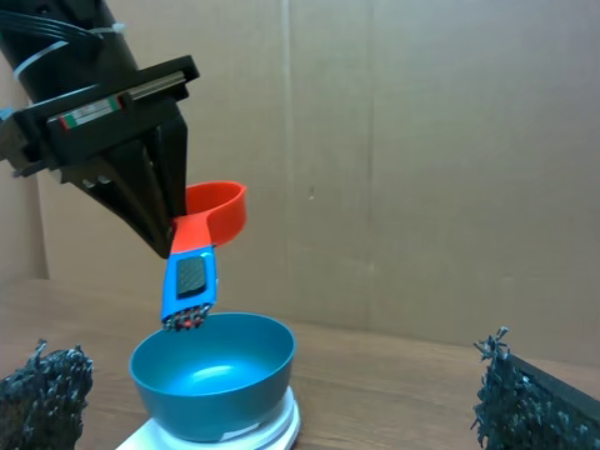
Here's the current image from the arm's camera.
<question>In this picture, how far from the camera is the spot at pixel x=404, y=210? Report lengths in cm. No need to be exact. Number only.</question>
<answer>61</answer>
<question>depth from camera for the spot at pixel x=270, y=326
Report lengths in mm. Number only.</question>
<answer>473</answer>
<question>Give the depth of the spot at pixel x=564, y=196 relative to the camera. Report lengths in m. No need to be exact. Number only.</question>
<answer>0.52</answer>
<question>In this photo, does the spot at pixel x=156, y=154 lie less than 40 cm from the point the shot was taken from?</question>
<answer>yep</answer>
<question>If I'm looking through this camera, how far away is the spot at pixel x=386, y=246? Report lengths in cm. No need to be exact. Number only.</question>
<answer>63</answer>
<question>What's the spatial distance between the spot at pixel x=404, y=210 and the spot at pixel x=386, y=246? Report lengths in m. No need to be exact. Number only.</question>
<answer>0.06</answer>
